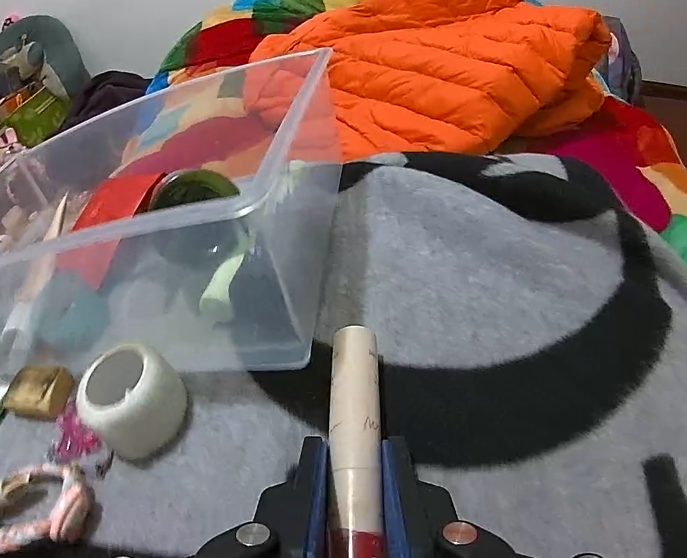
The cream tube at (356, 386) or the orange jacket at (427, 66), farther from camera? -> The orange jacket
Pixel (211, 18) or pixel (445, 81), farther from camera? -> Pixel (211, 18)
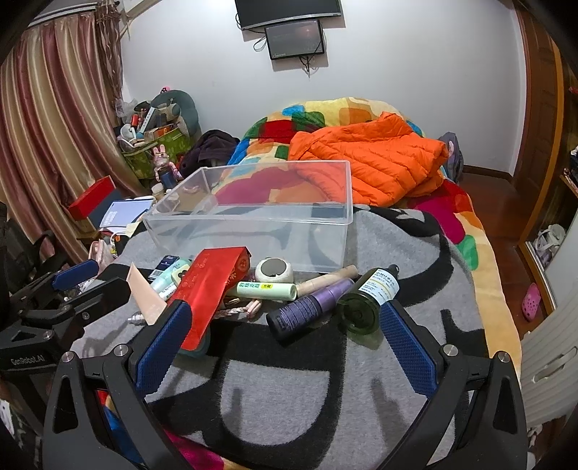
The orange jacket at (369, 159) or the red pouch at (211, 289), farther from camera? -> The orange jacket
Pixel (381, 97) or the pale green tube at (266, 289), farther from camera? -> Pixel (381, 97)
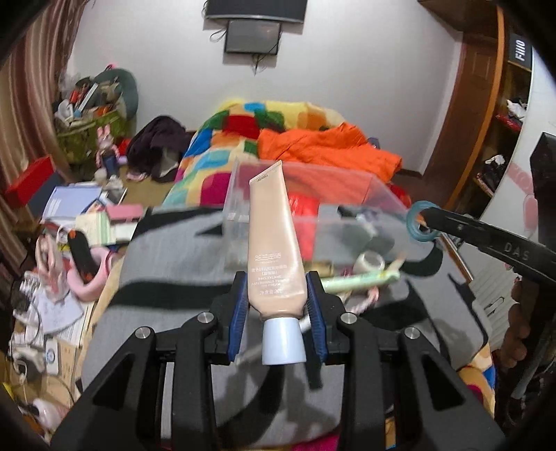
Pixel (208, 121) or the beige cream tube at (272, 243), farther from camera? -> Pixel (208, 121)
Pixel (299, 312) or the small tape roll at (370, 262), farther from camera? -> The small tape roll at (370, 262)
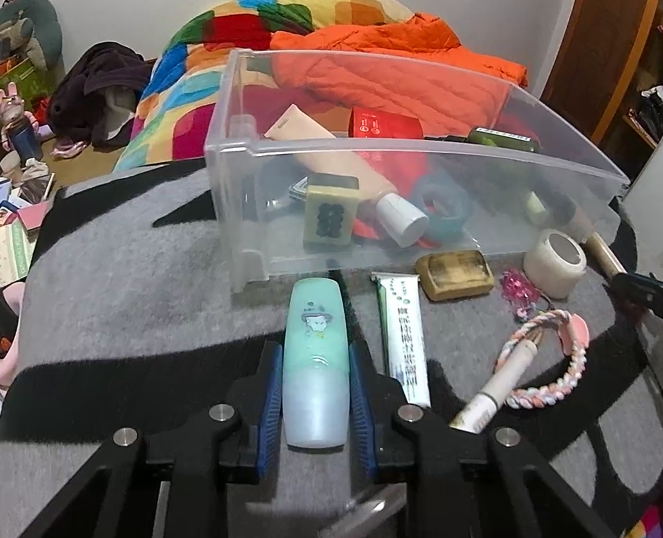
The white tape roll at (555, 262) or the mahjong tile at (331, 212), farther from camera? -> The white tape roll
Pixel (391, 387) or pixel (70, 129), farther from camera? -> Pixel (70, 129)
